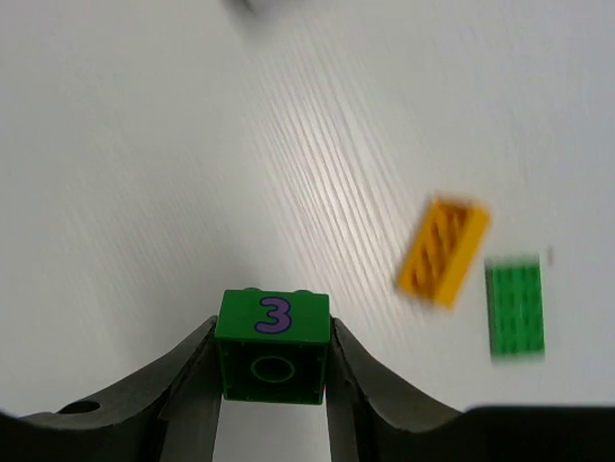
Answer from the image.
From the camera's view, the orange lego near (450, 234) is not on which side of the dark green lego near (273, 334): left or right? left
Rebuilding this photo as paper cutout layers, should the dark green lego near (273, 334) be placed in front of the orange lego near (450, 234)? yes
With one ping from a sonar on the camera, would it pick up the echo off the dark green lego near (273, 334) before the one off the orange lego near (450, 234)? yes
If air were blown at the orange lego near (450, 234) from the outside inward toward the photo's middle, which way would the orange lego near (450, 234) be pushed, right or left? left
